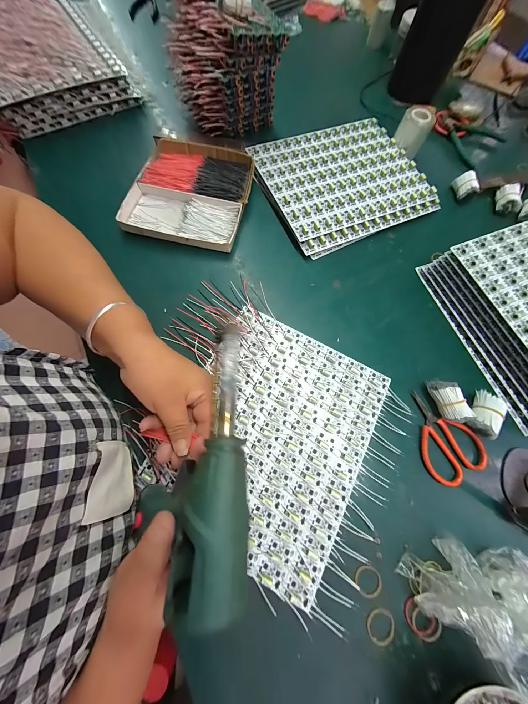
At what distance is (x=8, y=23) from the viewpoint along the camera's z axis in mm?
418

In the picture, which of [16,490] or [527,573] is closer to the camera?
[16,490]

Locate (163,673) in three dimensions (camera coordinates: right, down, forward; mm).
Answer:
(-219, 698, 488)

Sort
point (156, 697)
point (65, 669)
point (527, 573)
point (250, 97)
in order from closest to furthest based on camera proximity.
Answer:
1. point (65, 669)
2. point (527, 573)
3. point (250, 97)
4. point (156, 697)

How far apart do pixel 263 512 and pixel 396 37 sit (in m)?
1.015

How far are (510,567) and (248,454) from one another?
1.012 feet

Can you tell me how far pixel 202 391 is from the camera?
0.214m

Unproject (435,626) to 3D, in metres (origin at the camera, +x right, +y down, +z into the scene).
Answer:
(0.184, 0.293, 0.240)

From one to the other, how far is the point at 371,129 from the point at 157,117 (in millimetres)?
459

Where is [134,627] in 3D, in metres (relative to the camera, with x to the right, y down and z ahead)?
(-0.082, 0.175, 0.143)

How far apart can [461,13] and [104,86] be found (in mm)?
668

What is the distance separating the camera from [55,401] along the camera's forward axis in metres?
0.177

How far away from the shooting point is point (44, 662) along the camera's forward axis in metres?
0.130

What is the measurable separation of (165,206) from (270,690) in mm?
639

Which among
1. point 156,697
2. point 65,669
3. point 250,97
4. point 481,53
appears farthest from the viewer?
point 481,53

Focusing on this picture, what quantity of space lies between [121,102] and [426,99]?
0.684 meters

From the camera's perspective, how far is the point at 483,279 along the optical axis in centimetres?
31.4

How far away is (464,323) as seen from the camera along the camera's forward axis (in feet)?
1.135

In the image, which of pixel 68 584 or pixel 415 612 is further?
pixel 415 612

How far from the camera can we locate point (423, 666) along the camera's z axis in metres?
0.231

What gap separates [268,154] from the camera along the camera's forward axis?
424mm

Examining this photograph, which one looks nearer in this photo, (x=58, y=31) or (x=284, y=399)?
(x=284, y=399)

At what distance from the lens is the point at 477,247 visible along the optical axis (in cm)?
32.8
